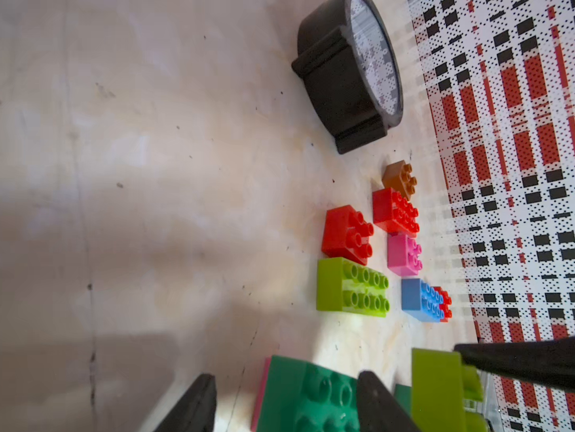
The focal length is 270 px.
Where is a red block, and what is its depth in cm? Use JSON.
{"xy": [348, 232], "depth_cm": 18.2}
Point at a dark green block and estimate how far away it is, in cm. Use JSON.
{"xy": [308, 425], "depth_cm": 9.7}
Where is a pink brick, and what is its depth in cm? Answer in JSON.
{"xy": [403, 250], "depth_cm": 26.3}
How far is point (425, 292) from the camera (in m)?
0.279
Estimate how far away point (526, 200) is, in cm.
52.5
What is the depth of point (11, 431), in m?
0.071
